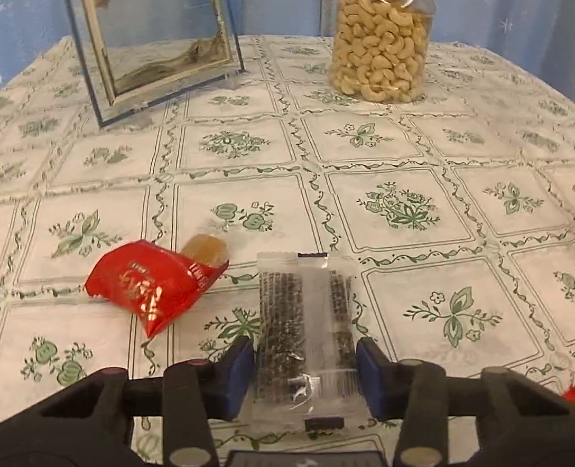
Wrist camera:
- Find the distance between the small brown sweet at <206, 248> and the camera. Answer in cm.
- 20.1 centimeters.
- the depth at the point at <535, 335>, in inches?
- 6.8 inches.
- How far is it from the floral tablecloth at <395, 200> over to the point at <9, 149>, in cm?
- 33.5 centimeters.
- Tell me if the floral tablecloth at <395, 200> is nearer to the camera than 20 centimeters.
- No.
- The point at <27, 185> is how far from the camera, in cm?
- 25.2 centimeters.
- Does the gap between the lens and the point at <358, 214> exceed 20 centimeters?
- Yes.
